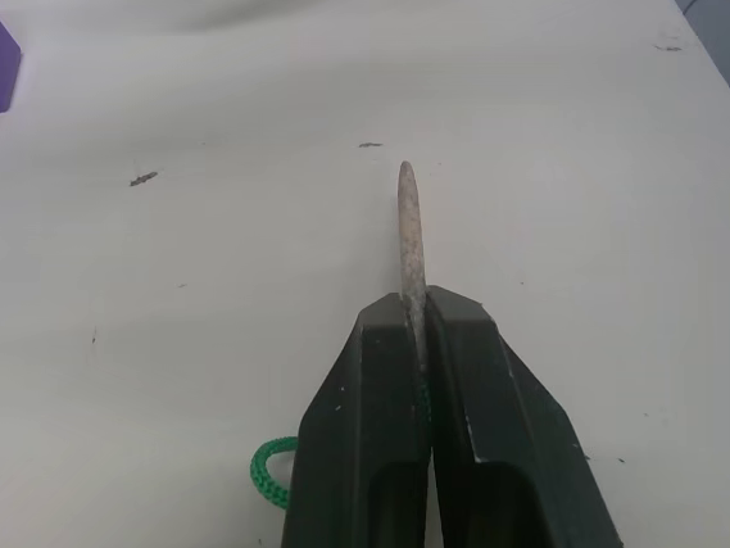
> At what distance from the camera does the spot at pixel (x=421, y=496) appear?
1: 0.034 m
2: 0.062 m
2
> The spot at pixel (x=75, y=379) is how far from the camera?
1: 0.056 m
2: 0.108 m
2
> Does the spot at pixel (x=158, y=298) sit beyond the 0.2 m mark from the camera?
1: Yes
2: No
2
> Please tell me the depth of the spot at pixel (x=431, y=288) as seen from the camera.
1: 0.669 m
2: 0.178 m
3: 0.092 m
4: 0.345 m
3
> I'd like the distance from the camera to the spot at pixel (x=581, y=312).
1: 0.159 m
2: 0.109 m
2
> how far away is the spot at pixel (x=581, y=312) from the spot at pixel (x=75, y=379)
1: 0.074 m
2: 0.050 m
3: 0.110 m
4: 0.163 m
3
